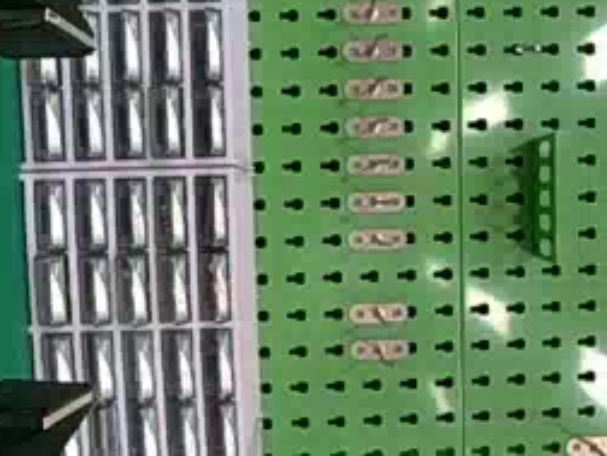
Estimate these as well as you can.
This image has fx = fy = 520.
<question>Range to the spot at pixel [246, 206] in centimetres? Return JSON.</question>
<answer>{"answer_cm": 63.2}</answer>
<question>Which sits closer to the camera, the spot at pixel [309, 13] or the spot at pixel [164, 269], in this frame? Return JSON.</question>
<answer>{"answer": "spot at pixel [164, 269]"}</answer>
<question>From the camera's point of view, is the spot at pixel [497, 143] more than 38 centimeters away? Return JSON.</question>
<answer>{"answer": true}</answer>
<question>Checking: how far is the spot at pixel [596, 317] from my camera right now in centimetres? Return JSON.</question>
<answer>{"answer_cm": 68.6}</answer>
